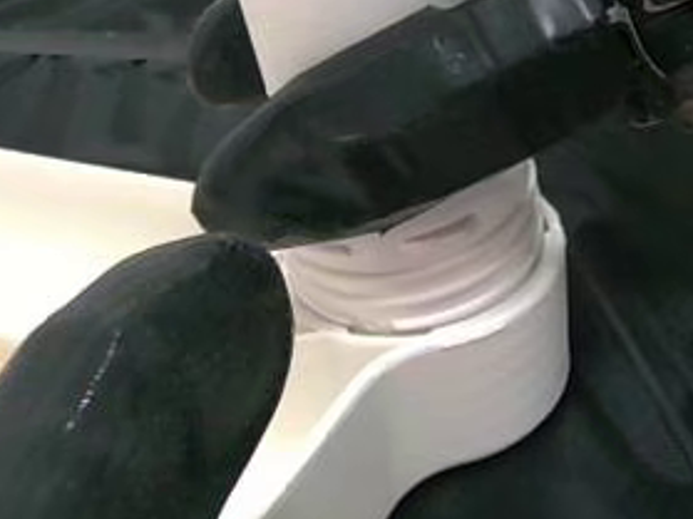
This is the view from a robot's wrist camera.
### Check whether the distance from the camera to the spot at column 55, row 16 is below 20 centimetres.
no

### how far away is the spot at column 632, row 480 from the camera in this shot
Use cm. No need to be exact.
about 18 centimetres

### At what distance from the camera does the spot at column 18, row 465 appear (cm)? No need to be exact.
about 6 centimetres

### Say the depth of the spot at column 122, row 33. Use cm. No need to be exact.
about 38 centimetres

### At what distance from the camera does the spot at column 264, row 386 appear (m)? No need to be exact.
about 0.10 metres

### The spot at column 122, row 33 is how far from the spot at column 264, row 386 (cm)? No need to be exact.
about 31 centimetres

